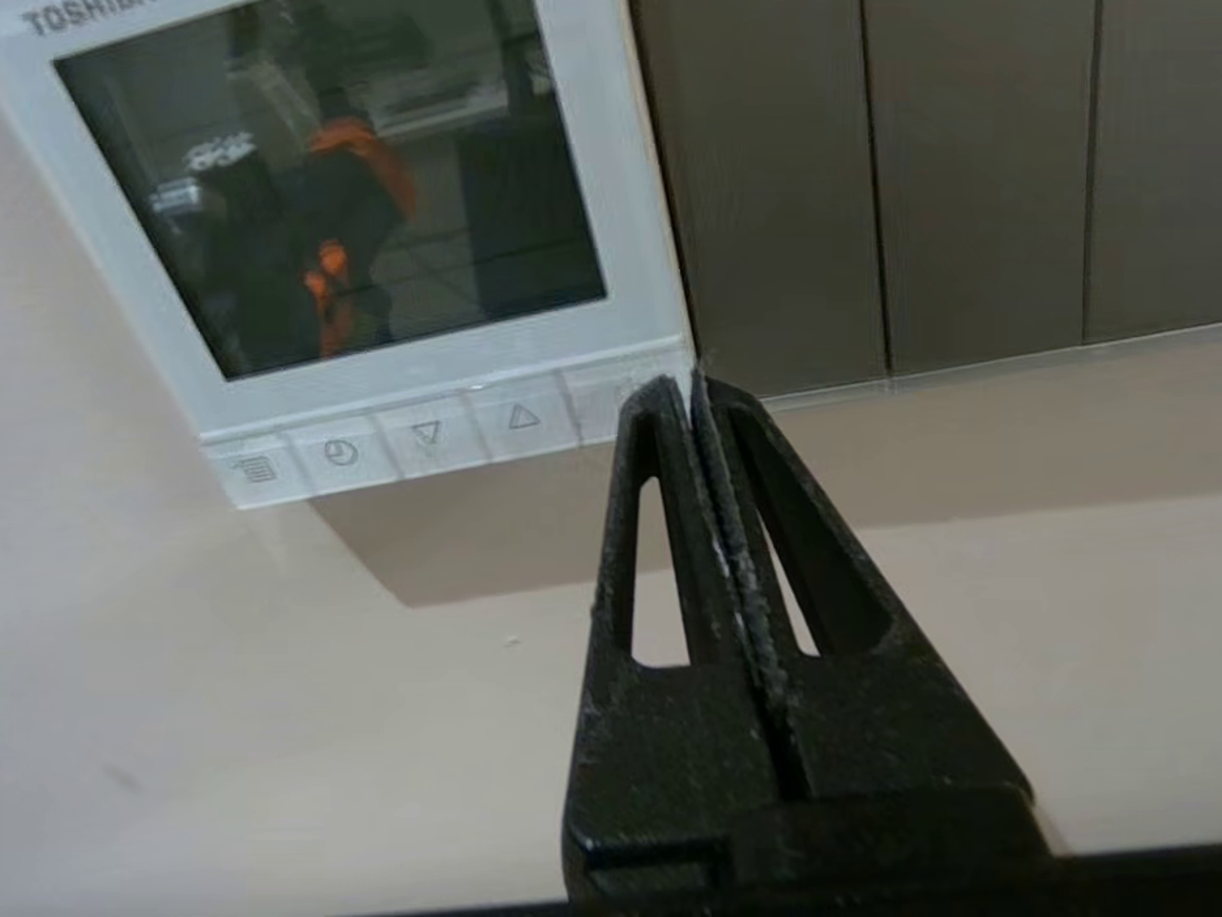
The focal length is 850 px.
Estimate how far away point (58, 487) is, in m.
0.16
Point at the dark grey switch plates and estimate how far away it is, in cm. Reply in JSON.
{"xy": [981, 174], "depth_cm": 11.0}
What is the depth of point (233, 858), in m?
0.23
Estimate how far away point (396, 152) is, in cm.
11.1
